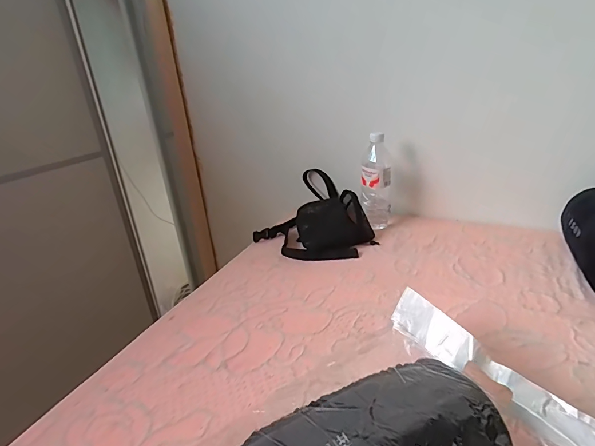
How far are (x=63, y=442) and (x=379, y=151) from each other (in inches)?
28.17

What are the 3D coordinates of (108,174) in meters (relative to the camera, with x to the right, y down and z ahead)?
(-0.553, -0.143, 1.137)

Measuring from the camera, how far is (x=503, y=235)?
0.797 metres

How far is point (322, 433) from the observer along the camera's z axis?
1.012 feet

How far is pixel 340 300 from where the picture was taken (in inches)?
25.39

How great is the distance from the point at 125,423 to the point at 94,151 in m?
0.817

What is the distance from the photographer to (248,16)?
115.6 cm

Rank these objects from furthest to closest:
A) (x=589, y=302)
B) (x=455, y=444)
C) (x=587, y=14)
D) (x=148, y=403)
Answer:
(x=587, y=14) > (x=589, y=302) > (x=148, y=403) > (x=455, y=444)

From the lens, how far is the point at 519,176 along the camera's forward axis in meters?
0.971

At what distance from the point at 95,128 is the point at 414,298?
0.978 m

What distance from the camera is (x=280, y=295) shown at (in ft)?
2.207

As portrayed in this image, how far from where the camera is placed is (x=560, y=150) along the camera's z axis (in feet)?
2.974

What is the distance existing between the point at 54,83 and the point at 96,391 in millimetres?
721

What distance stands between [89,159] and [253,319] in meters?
0.749

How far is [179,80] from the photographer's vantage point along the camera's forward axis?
3.481ft

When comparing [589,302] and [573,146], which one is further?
[573,146]

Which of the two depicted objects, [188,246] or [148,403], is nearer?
[148,403]

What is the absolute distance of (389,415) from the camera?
31.4cm

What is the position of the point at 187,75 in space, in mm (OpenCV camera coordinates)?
(-306, -414, 1068)

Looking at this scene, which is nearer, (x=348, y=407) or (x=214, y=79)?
(x=348, y=407)

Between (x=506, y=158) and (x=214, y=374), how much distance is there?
903 millimetres

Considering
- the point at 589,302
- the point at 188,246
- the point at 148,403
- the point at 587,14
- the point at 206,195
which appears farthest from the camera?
the point at 188,246

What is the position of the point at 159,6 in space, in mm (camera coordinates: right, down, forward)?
(-355, -563, 997)
